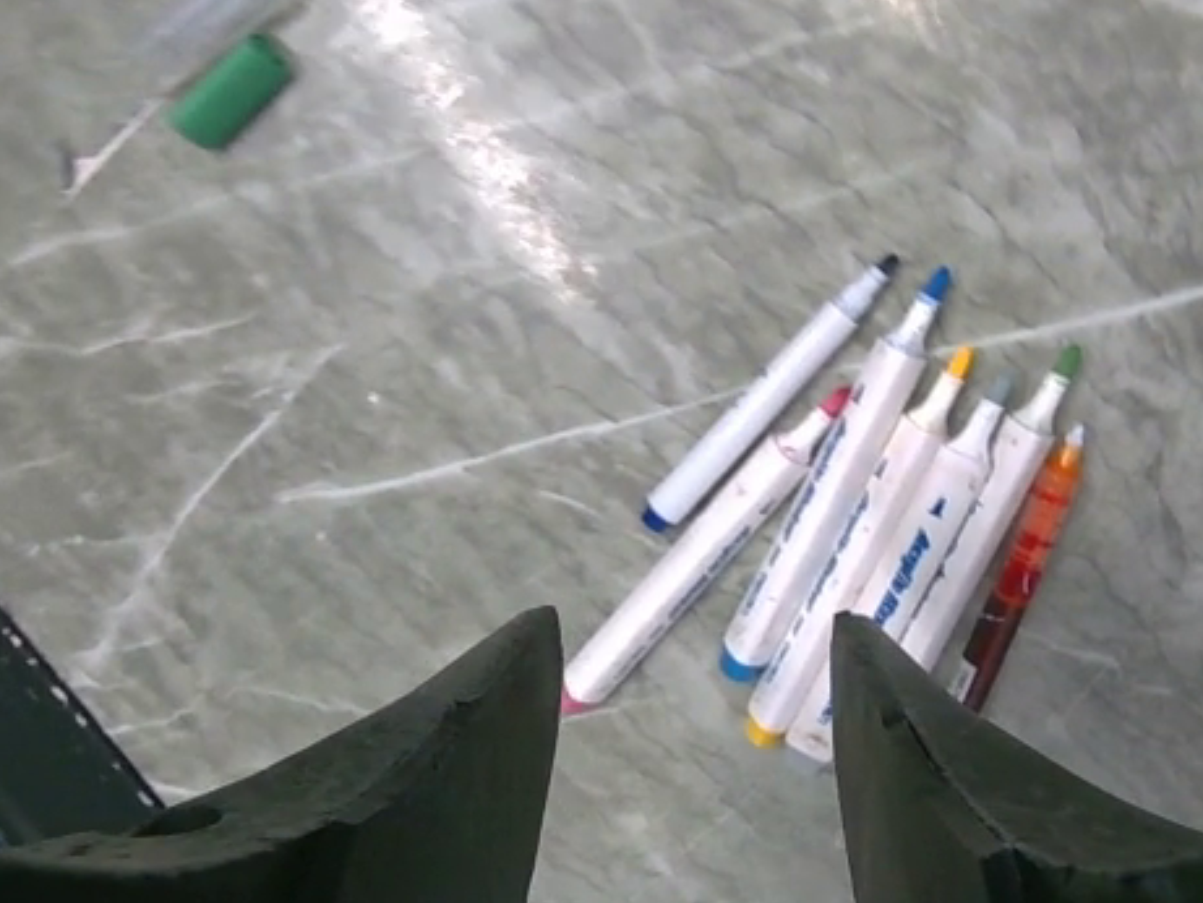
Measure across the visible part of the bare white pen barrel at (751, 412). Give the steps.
True span ≈ 8.7 cm
Opposite edges: (649, 525), (896, 256)
Span in the image = √((896 - 649)² + (525 - 256)²) = 365 px
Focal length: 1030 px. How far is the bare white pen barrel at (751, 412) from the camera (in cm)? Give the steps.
Distance from the camera = focal length × true span / span in the image = 1030 × 8.7 / 365 = 24.6 cm
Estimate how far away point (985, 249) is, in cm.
23.2
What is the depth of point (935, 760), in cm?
9.1
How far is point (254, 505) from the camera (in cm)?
28.5
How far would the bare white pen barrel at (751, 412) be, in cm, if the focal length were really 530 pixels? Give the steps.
Distance from the camera = focal length × true span / span in the image = 530 × 8.7 / 365 = 12.6 cm
